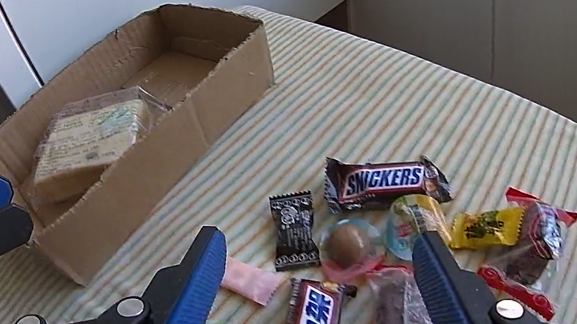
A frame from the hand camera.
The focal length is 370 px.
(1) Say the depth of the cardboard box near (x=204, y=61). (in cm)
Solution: 37.6 centimeters.
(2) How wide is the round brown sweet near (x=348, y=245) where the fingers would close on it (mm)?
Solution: 26 millimeters.
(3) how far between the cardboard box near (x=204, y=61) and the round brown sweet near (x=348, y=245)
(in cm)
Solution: 26.0 centimeters.
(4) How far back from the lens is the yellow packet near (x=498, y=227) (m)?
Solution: 0.201 meters.
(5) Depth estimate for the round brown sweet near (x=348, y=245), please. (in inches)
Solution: 8.3 inches.
